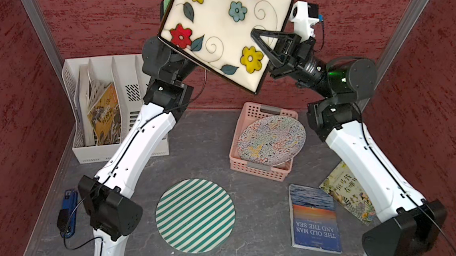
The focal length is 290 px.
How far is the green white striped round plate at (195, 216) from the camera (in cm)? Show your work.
Edges: (195, 178), (195, 254)
Real size ≈ 25.3 cm
Size in pixels = 254 - 178 = 76 px
Distance = focal length * real size / size in pixels = 290 * 25.3 / 76 = 96.5 cm
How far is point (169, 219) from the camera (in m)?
0.921
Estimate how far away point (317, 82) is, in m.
0.549
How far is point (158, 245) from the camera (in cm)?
87.3
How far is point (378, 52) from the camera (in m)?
1.054
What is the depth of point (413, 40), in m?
0.939
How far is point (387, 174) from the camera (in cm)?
48.8
